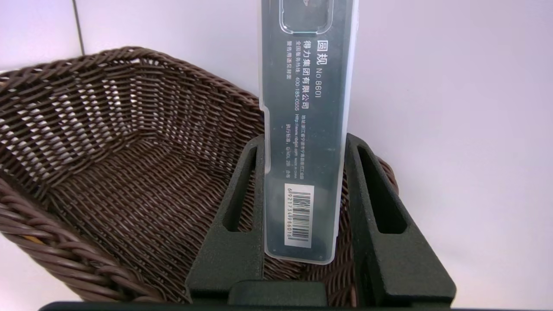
[request] Range to the brown basket at [108, 143], in metres? Digits only.
[reply] 0.287
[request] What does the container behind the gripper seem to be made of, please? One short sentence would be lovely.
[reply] It seems to be made of woven wicker or a similar wicker-like material.
[request] Answer this for the image: the surface at [274, 81] closer to the camera than the surface at [409, 31]? Return a boolean.
[reply] true
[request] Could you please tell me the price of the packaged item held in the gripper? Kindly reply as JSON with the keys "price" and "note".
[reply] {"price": null, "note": "I'm sorry, but the price can't be told from this photo."}
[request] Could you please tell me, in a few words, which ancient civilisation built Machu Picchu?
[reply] The Inca civilisation.
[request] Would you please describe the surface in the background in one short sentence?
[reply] It is a plain, pale whitish surface.
